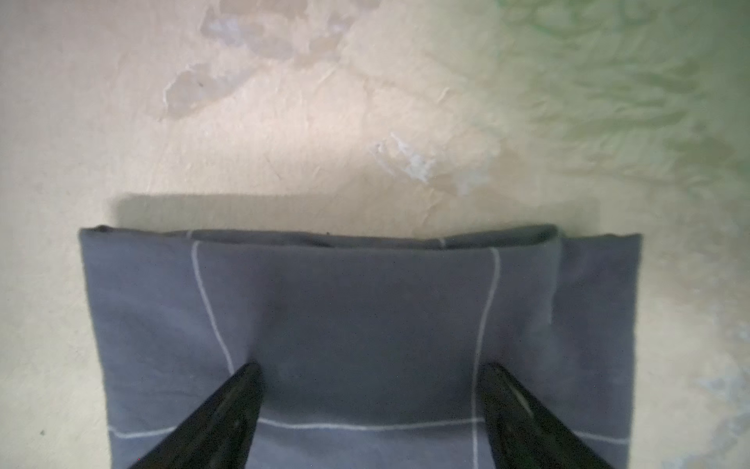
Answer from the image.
**Move the jaws to point at the cloth seen at (371, 323): how far each way, in centimeters? Number only. Count left and down as positive.**
+0.0, -1.6

